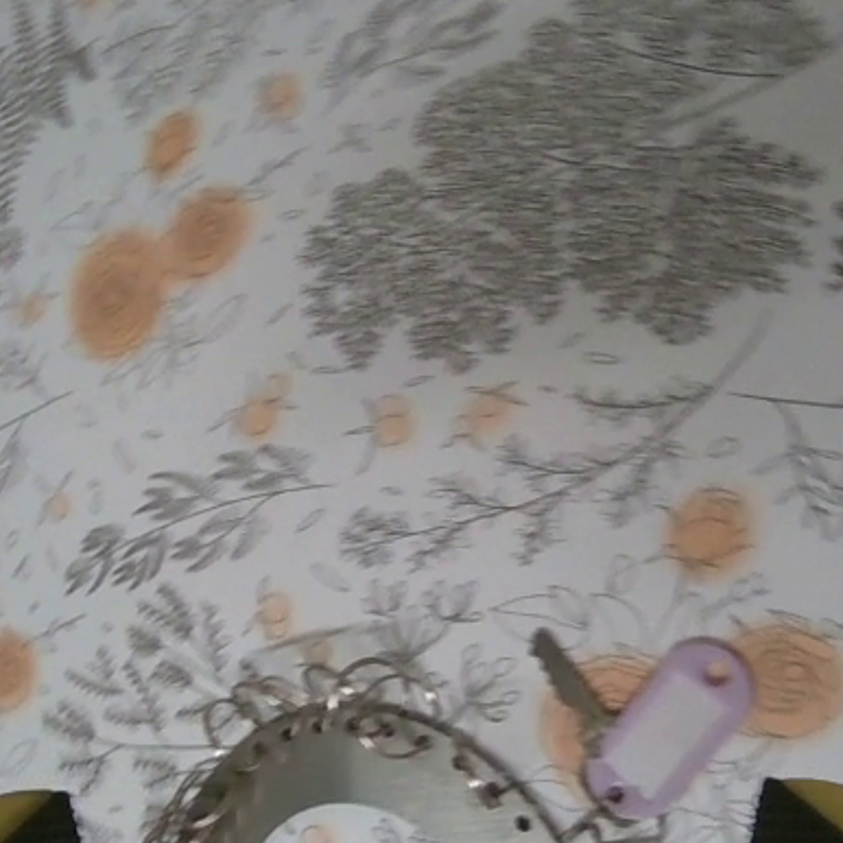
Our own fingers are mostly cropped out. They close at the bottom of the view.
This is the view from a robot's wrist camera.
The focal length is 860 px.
How far away from the fingertips is the lilac key? about 13.5 cm
